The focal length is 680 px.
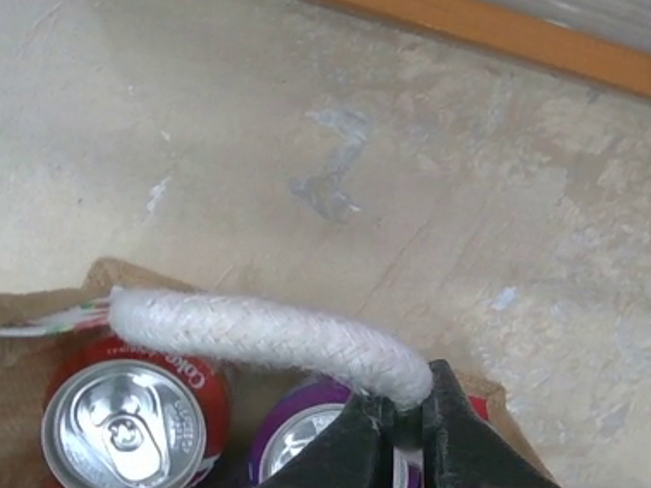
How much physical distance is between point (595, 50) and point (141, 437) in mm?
274

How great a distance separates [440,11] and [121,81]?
0.159m

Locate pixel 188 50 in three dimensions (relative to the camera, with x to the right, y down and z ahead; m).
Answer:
(-0.066, -0.094, 0.350)

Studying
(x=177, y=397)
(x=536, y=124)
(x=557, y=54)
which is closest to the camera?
(x=177, y=397)

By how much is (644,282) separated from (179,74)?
269mm

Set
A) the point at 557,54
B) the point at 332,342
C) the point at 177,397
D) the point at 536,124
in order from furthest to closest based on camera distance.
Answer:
the point at 536,124 > the point at 557,54 > the point at 177,397 > the point at 332,342

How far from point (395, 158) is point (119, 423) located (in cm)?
19.1

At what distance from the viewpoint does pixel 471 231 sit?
0.355 metres

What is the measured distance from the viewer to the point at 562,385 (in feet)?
1.178

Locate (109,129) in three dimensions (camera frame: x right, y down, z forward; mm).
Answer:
(-105, -55, 352)

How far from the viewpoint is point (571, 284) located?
0.357 metres

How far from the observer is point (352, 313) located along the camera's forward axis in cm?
35.6

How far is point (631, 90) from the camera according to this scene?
13.14 inches

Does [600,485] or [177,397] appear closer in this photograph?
[177,397]

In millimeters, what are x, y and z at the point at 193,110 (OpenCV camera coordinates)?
(-64, -65, 352)

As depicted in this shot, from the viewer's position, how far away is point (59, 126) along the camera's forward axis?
35.1 cm

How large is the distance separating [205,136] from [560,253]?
196mm

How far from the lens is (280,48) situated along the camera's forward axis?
1.151ft

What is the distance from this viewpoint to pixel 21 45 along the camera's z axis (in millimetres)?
350

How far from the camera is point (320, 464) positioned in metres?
0.086

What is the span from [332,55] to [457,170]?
86 millimetres

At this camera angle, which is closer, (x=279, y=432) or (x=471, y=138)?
(x=279, y=432)

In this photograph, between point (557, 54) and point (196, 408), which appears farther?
point (557, 54)
